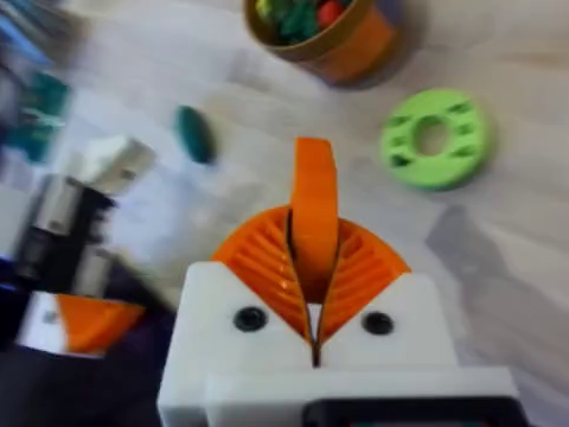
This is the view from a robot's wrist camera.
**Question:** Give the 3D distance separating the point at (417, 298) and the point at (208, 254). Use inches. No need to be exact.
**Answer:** around 16in

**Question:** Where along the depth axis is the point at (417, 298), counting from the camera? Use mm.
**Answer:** around 138mm

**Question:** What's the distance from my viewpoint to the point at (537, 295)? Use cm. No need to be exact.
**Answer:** around 31cm

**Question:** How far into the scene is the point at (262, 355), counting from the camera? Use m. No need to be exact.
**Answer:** around 0.12m

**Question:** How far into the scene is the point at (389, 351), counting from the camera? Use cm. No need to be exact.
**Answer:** around 12cm

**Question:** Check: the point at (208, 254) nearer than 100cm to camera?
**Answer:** yes

